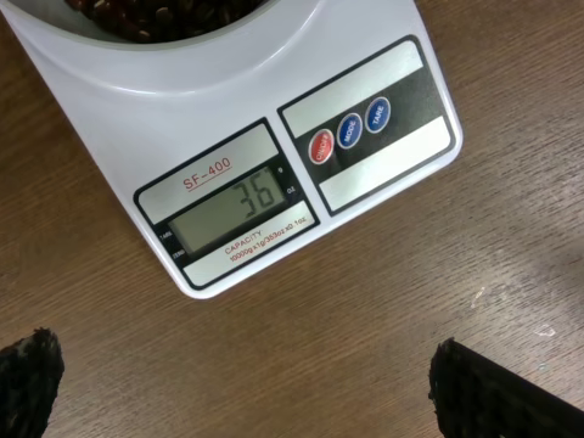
What camera-frame translation would place the scale @ <262, 125> exactly where the display @ <251, 196> is (left/right, up/down, forward/back)?
0.5 cm left, then 3.0 cm down, then 0.8 cm forward
Is the display narrower than a width of 0.7 cm? Answer yes or no.
no
